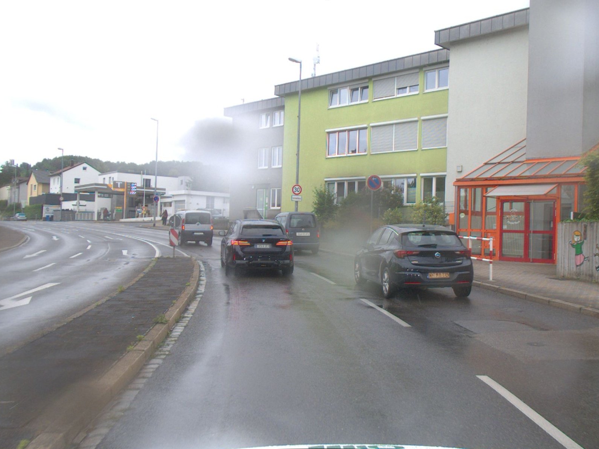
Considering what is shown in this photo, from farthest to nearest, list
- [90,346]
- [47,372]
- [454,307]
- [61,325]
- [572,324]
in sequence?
[454,307]
[572,324]
[61,325]
[90,346]
[47,372]

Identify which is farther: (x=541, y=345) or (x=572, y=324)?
(x=572, y=324)

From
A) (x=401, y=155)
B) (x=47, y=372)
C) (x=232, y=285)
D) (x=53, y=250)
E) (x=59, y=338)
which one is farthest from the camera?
(x=401, y=155)

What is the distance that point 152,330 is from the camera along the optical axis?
7718 mm

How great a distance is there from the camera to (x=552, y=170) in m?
21.4

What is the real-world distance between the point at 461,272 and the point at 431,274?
57 centimetres

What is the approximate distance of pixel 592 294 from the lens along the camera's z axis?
1155cm

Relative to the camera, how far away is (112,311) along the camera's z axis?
926 cm

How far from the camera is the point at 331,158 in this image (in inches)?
1625

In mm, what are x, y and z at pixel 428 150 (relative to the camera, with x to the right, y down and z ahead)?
(7656, -4159, 35416)

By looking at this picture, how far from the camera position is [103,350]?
6.50 m

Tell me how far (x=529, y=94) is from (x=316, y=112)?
67.8ft

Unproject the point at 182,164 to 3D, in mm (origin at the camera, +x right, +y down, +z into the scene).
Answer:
(-4275, -2113, 22320)

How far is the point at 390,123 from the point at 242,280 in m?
24.1

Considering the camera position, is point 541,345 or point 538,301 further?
point 538,301

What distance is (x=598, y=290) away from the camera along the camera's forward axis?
12396mm

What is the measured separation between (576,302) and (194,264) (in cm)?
1105

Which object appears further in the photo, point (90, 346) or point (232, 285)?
point (232, 285)

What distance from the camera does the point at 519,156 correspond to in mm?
24402

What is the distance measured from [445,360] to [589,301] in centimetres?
275

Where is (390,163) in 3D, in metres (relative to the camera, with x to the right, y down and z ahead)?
(5.66, -3.64, 37.47)

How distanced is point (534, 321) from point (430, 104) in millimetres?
27835

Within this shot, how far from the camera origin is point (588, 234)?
14866 millimetres
